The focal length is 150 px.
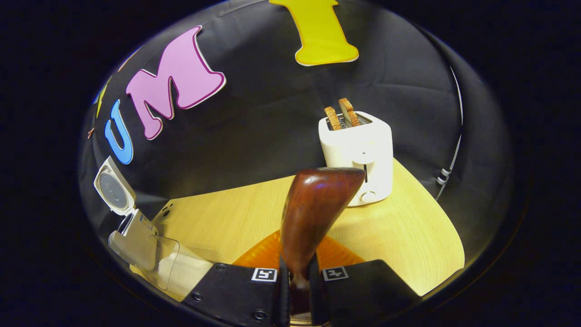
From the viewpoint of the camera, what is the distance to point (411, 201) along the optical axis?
21.5 centimetres

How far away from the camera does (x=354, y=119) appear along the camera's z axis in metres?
0.249

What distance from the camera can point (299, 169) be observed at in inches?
17.72

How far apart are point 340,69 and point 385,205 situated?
0.368 metres

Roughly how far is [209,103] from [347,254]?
1.286 ft

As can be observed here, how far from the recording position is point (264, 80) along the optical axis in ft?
0.879

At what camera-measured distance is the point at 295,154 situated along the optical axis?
415 millimetres

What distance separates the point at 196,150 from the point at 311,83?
381 millimetres

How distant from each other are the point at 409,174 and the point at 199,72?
572mm

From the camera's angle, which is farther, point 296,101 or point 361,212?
point 296,101

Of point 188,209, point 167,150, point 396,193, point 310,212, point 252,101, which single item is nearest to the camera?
point 310,212

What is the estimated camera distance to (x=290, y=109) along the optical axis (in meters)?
0.327

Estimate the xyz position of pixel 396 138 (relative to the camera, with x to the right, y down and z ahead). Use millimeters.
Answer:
(318, -99, 345)

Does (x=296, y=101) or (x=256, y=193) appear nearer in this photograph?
(x=296, y=101)

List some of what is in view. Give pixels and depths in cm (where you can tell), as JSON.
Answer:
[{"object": "dark wooden spoon", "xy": [315, 204], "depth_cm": 6.3}, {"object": "white toaster-like box", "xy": [356, 145], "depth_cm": 19.4}, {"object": "table", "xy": [408, 227]}, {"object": "cooker", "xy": [131, 234]}, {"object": "clear container", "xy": [170, 268]}]

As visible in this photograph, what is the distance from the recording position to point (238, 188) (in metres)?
0.499

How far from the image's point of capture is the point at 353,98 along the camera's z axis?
1.053ft

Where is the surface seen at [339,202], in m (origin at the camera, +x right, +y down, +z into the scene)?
(0.023, 0.018, 0.064)
